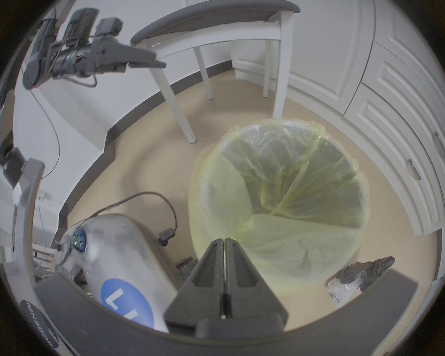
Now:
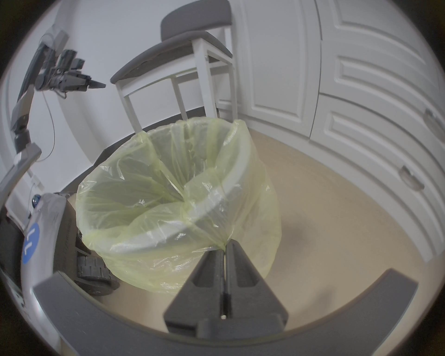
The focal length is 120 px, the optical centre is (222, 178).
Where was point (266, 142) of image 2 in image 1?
[300, 111]
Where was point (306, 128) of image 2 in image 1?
[341, 107]
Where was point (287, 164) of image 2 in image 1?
hidden
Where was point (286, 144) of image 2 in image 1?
[319, 115]
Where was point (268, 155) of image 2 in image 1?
hidden
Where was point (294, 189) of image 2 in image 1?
hidden
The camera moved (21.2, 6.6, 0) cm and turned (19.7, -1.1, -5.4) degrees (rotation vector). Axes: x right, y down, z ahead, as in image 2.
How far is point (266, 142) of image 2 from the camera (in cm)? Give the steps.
In image 1: (300, 111)
Lens distortion: too large to triangulate
Estimated depth ≈ 57.9 cm
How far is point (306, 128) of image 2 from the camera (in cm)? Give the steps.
In image 1: (341, 107)
Lens distortion: too large to triangulate
Estimated depth ≈ 39.8 cm
